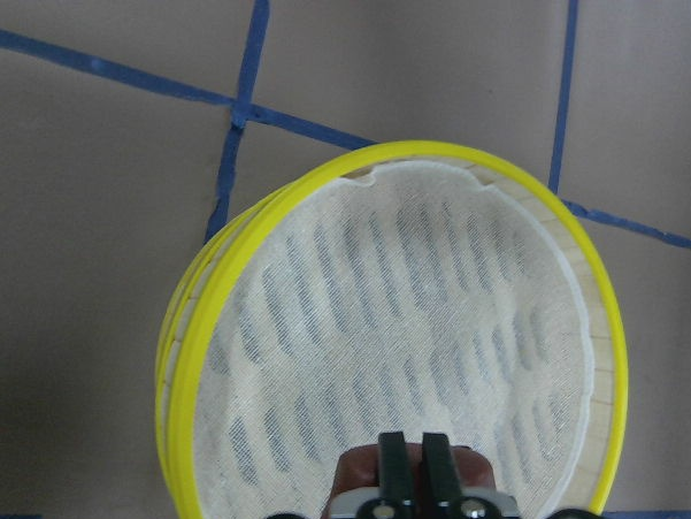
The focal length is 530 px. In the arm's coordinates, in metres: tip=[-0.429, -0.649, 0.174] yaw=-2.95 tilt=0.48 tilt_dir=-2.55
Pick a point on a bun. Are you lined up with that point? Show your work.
Bun: at (359, 470)
Going straight down, the gripper lands at: (312, 417)
Error right in the image ≈ -0.016 m (measured parallel to the ground, though from here the point appears right of the landing spot)
Error up in the image ≈ 0.001 m
Image right, in the arm's axes = (cos(yaw), sin(yaw)) = (cos(-2.95), sin(-2.95)) = (-0.982, -0.190)
Image up, in the arm's axes = (-sin(yaw), cos(yaw)) = (0.190, -0.982)
Move = error right * image right + error up * image up = -0.016 * (-0.982, -0.190) + 0.001 * (0.190, -0.982) = (0.016, 0.002) m
New position = tip + move = (-0.429, -0.649) + (0.016, 0.002) = (-0.413, -0.647) m
Length of the move = sqrt(0.016^2 + 0.002^2) = 0.016 m
Lined up (within 0.02 m)? 0.016 < 0.02, so yes
